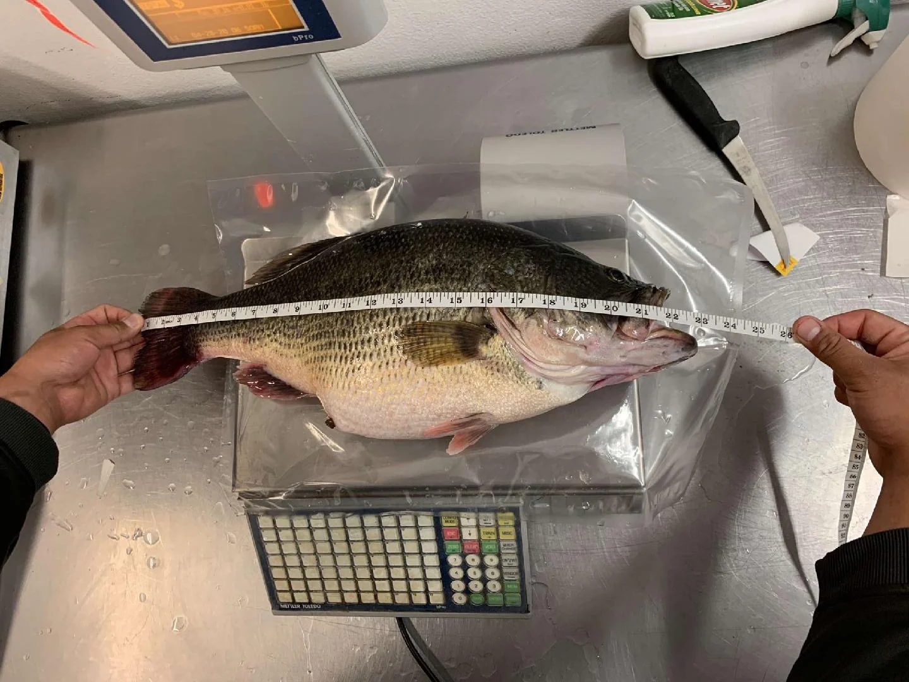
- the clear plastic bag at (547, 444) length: 54 centimeters.
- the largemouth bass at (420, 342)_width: 21 centimeters.
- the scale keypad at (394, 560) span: 26 centimeters.
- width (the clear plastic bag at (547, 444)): 34 centimeters.
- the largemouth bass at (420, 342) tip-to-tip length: 52 centimeters.
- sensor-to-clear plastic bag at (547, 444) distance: 75 centimeters.
